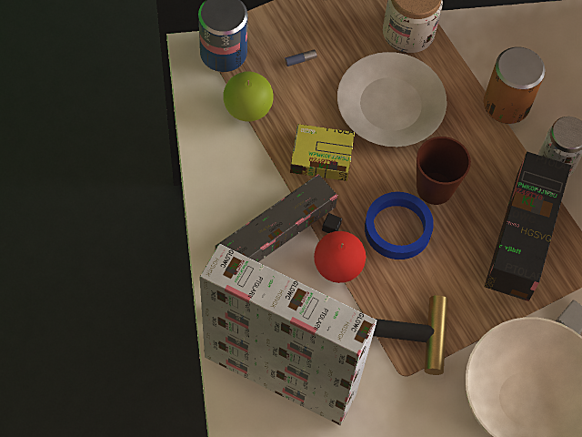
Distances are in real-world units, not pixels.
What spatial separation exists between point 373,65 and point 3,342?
118.6cm

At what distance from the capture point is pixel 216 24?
6.194 ft

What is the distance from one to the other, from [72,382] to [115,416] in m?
0.122

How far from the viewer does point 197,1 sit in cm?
229.0

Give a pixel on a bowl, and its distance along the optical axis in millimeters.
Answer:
[526, 380], 1780 millimeters

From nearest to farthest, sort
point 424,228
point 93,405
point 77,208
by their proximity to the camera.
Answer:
point 424,228 → point 93,405 → point 77,208

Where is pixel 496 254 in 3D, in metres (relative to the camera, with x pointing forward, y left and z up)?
(1.786, -0.290, -0.051)

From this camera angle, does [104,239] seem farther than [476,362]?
Yes

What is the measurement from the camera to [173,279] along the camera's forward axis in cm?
282.4

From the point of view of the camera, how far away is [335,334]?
1494mm

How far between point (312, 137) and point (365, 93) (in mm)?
129

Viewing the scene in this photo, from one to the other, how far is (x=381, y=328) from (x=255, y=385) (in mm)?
194

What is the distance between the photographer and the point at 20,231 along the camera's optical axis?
112.59 inches

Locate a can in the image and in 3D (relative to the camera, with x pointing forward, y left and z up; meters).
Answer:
[514,85], at (1.864, -0.329, 0.196)

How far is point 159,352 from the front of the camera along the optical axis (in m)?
2.748

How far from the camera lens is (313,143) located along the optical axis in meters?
1.900

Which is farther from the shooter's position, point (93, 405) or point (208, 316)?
point (93, 405)

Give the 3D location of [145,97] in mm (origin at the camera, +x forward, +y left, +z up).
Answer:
(3024, 349, 288)

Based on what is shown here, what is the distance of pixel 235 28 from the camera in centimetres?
188.6
